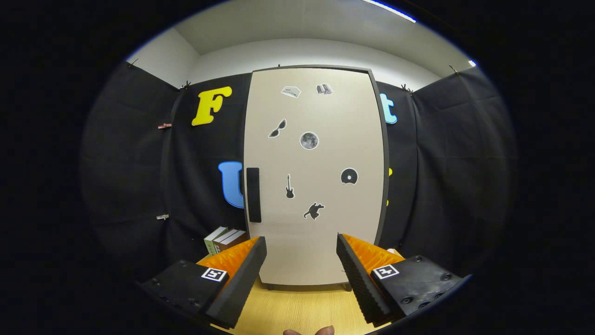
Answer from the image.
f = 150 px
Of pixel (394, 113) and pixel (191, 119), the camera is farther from pixel (394, 113).
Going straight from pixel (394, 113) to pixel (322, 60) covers 849 mm.
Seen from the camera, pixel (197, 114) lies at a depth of 725 mm.
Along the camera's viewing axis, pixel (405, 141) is 1091 mm out.
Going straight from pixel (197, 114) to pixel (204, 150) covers 297 mm.
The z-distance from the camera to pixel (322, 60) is 990 mm.
